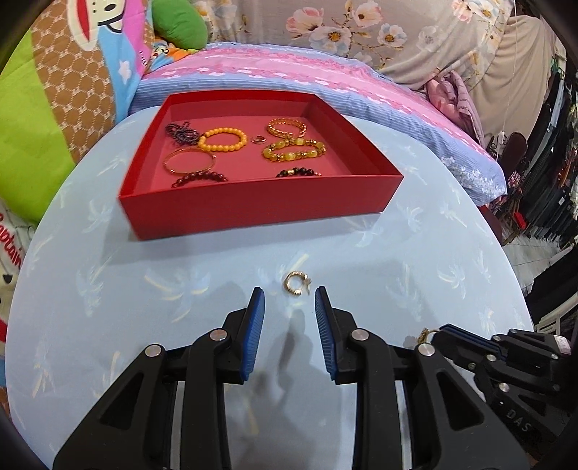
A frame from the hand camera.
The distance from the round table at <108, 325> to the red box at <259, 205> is 14.9 centimeters.
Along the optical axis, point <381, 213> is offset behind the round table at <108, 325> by 11.8 centimeters.
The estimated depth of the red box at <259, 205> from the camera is 16.6 centimeters.
